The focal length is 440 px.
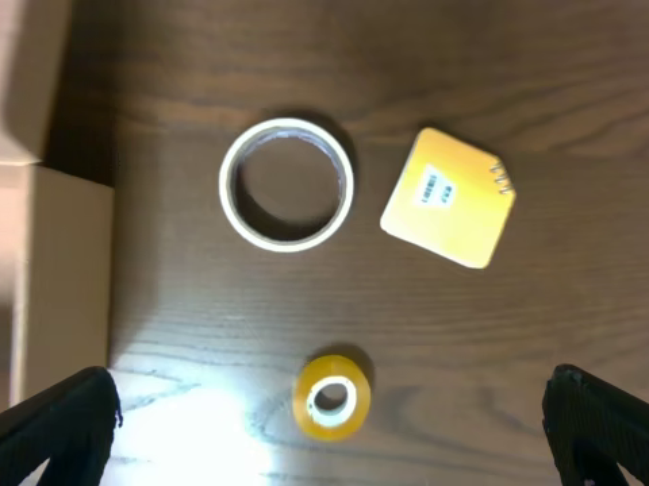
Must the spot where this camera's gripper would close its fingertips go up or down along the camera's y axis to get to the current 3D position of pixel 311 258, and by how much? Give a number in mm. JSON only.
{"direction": "up", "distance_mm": 23}

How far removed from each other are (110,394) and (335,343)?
24.3 centimetres

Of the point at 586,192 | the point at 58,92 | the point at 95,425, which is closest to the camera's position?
the point at 95,425

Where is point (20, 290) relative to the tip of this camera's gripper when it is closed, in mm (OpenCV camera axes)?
(-149, -11, 119)

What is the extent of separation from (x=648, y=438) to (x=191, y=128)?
31.0 cm

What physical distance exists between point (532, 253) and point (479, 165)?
0.081 metres

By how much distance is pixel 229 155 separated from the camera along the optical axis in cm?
29.3

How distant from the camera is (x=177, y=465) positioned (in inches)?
12.58

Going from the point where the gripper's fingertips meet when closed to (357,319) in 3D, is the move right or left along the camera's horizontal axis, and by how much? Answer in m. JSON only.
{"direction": "right", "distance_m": 0.024}

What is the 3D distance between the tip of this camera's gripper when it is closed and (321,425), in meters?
0.232

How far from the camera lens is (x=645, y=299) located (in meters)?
0.337

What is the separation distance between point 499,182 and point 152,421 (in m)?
0.304

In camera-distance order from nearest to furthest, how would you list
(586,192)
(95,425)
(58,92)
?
(95,425) < (58,92) < (586,192)

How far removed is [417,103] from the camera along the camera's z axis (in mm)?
325

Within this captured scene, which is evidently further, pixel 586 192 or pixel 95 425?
pixel 586 192

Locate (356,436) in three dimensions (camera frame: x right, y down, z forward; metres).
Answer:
(0.024, 0.145, 0.327)

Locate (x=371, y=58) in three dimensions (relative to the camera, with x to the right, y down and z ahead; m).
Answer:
(0.035, -0.136, 0.322)

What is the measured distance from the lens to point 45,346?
235 mm

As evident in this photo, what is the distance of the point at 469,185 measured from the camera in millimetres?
310

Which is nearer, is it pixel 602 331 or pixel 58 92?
pixel 58 92

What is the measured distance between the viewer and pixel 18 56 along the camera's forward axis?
0.640 ft

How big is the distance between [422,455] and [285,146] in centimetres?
25.3

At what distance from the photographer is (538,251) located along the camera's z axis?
332 mm

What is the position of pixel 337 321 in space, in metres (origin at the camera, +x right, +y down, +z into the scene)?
(0.010, 0.058, 0.324)

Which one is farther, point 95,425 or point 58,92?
point 58,92

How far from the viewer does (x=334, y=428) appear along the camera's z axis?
0.307m

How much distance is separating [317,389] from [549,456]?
191mm
